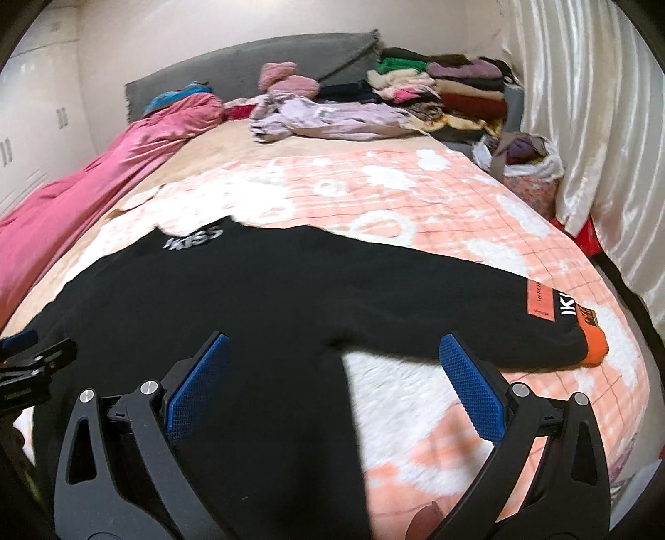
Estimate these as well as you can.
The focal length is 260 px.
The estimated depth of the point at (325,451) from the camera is 14.2 centimetres.
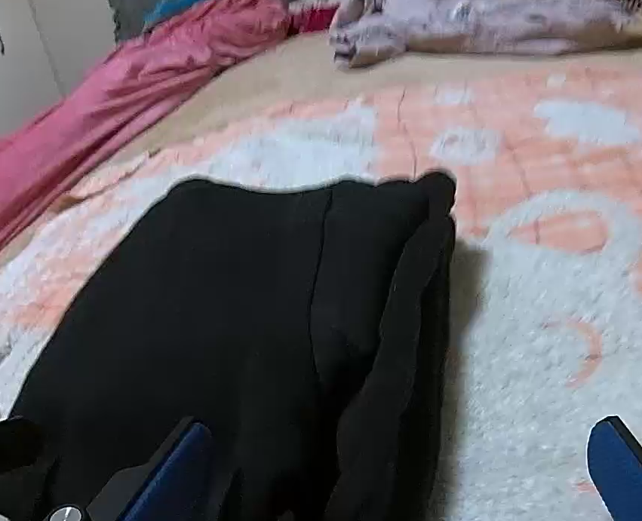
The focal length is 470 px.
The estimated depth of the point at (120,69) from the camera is 96.5 centimetres.
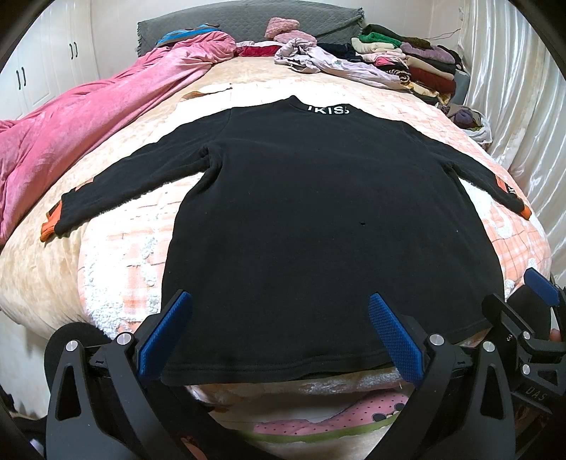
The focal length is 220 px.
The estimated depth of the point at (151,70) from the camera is 51.5 centimetres.
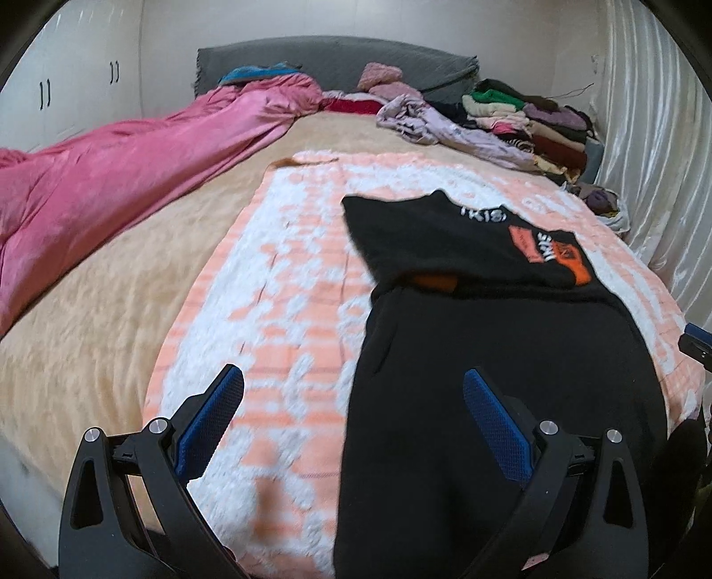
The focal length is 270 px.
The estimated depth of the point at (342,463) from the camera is 13.9 centimetres.
